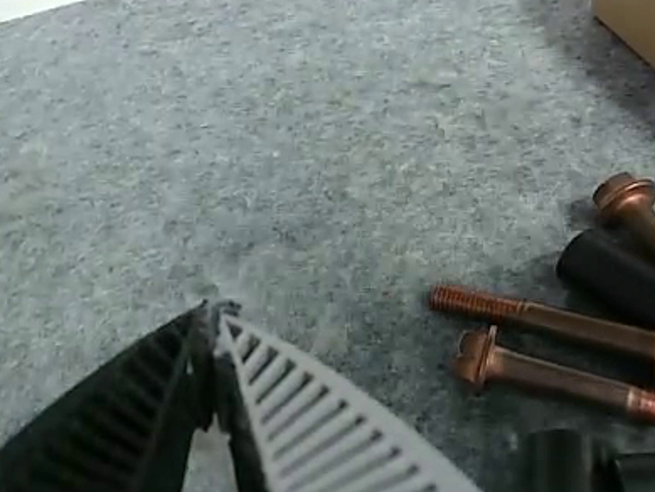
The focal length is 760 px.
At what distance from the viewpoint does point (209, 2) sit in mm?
382

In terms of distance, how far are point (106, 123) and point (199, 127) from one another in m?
0.043

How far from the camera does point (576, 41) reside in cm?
32.0

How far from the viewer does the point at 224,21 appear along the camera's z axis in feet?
1.203

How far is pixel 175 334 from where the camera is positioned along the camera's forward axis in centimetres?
13.1

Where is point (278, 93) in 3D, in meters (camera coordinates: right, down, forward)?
(-0.021, -0.065, 0.321)

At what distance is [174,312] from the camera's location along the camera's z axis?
0.245m

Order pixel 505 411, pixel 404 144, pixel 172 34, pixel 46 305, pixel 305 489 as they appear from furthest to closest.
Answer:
1. pixel 172 34
2. pixel 404 144
3. pixel 46 305
4. pixel 505 411
5. pixel 305 489

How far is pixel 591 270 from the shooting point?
0.742 ft

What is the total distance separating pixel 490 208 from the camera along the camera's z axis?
0.262 meters

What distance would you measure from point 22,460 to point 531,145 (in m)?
0.226

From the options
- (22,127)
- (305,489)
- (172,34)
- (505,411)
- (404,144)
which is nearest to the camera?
(305,489)

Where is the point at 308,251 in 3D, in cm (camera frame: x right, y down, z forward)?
(-0.6, 0.2, 25.7)

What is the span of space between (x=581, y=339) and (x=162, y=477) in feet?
0.478

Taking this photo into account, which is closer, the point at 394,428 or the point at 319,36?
the point at 394,428

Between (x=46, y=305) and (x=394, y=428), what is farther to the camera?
(x=46, y=305)

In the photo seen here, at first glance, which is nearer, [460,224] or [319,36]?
[460,224]

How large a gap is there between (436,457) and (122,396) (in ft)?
0.152

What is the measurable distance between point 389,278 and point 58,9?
0.866 ft

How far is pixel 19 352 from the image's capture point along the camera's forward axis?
0.786 feet

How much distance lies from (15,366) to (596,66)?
242 mm

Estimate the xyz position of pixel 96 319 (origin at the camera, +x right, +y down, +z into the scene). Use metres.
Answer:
(-0.076, 0.024, 0.246)

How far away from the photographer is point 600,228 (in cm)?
25.1
